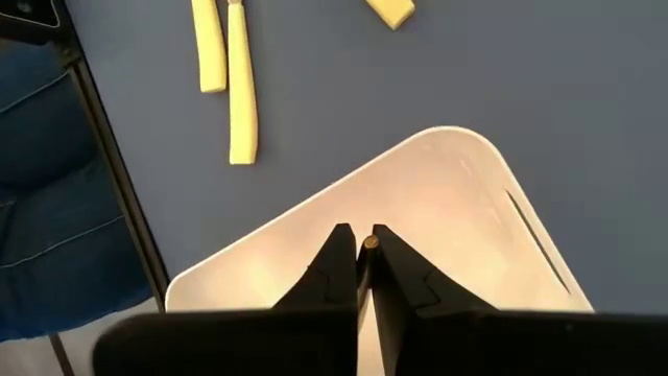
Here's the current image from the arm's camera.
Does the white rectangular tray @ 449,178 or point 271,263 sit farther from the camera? I'd go with point 271,263.
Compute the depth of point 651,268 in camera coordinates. 188 mm or so.
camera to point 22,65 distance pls 423 mm.
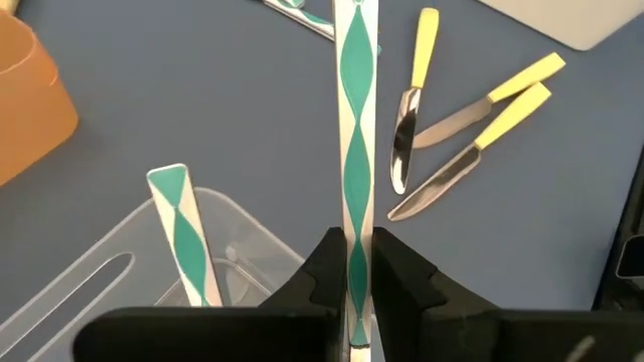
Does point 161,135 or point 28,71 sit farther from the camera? I'd go with point 161,135.
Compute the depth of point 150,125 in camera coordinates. 231 mm or so.
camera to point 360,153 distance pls 83 mm.
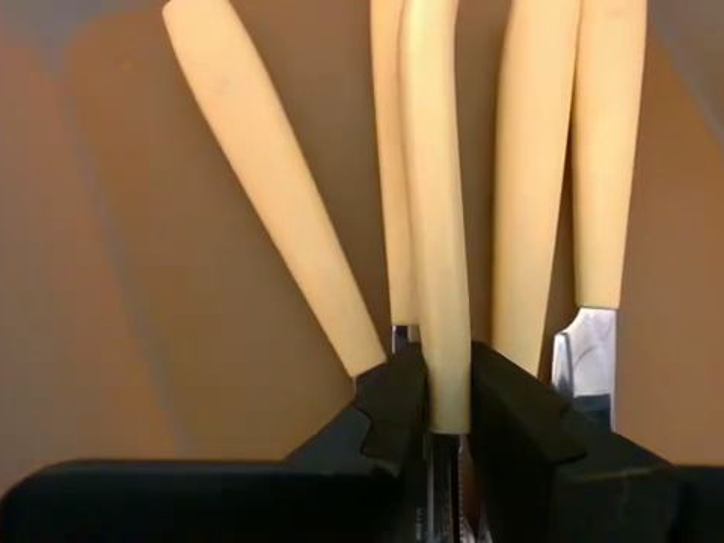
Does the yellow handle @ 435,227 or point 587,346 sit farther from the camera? I'd go with point 587,346.
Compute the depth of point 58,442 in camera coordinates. 119 mm or so.
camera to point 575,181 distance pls 120 mm.
